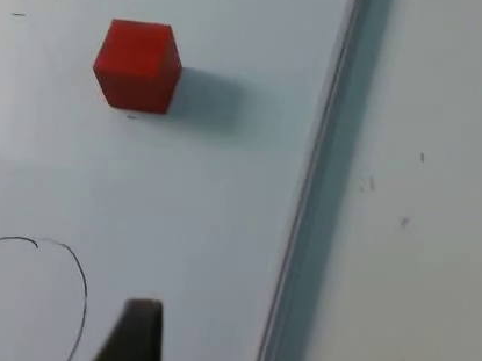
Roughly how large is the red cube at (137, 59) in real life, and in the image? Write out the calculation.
Real span ≈ 7.0 cm
Edges: (132, 111), (142, 22)
Span in pixels = √((142 - 132)² + (111 - 22)²) = 90 px
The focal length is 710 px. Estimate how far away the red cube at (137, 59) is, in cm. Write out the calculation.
Distance = focal length × real span / span in pixels = 710 × 7.0 / 90 = 55.2 cm
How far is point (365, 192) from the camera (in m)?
0.492
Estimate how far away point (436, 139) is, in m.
0.503
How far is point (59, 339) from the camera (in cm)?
47.2
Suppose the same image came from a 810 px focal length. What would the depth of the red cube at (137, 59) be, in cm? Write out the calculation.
Distance = focal length × real span / span in pixels = 810 × 7.0 / 90 = 63.0 cm
